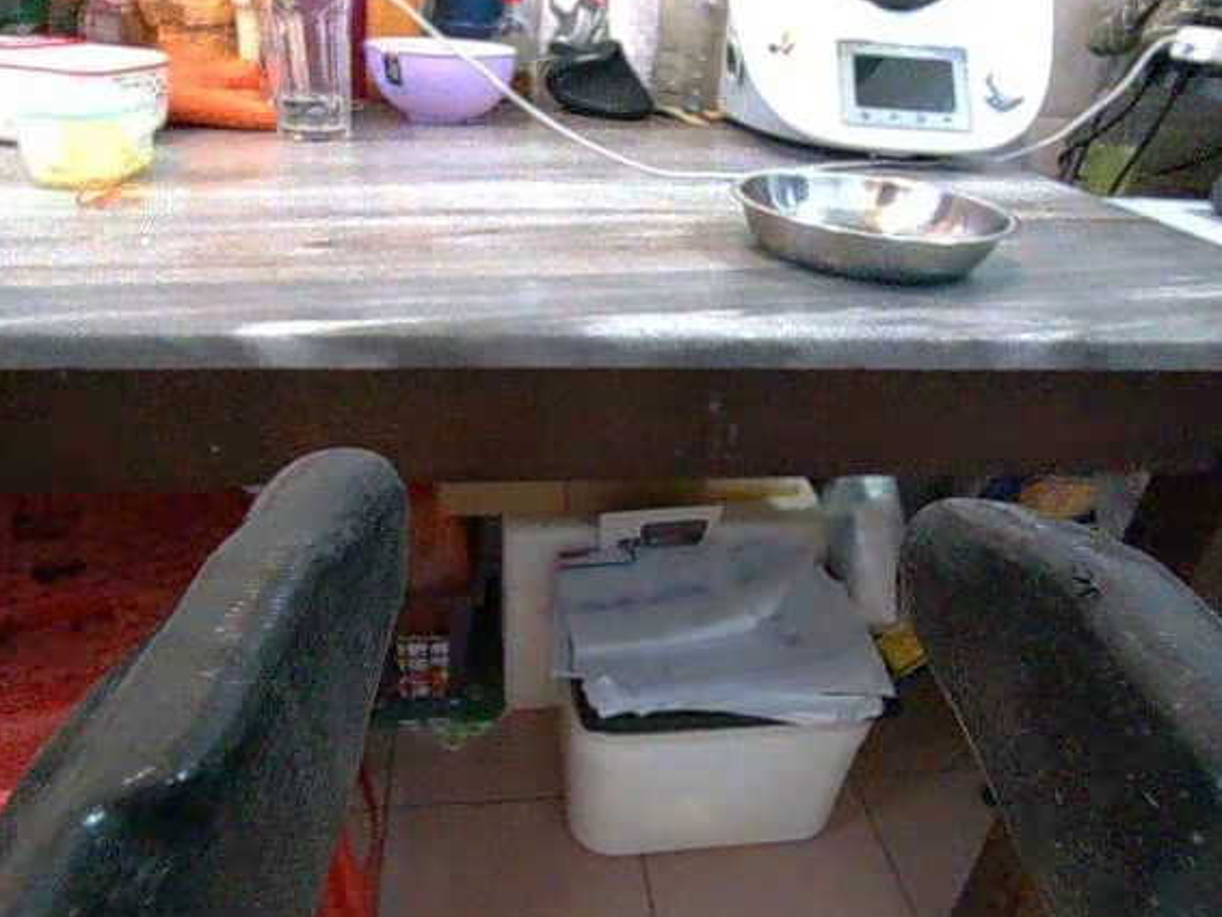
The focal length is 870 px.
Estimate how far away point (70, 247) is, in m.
0.431
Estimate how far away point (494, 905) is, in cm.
91.2
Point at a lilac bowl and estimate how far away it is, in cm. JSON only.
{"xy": [416, 70], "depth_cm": 75.1}
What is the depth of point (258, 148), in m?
0.661
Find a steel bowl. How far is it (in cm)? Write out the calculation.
Position in the image: (892, 251)
Edges: (744, 209), (995, 243)
Span in the image = √((995 − 744)² + (243 − 209)²) = 253 px
Real span ≈ 12.9 cm
Distance = focal length × real span / span in the image = 870 × 12.9 / 253 = 44.4 cm
